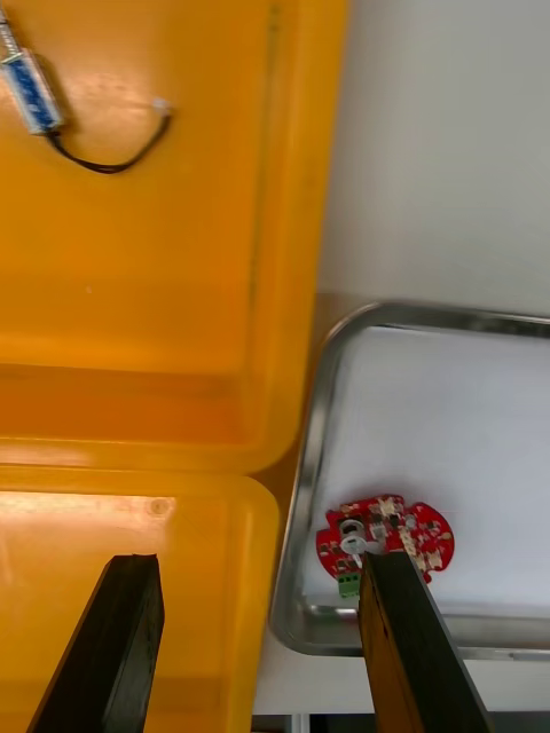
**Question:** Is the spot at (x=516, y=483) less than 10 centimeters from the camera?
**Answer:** No

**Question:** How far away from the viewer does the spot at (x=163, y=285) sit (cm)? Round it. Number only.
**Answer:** 24

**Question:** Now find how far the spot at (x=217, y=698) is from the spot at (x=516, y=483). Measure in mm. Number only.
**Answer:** 291

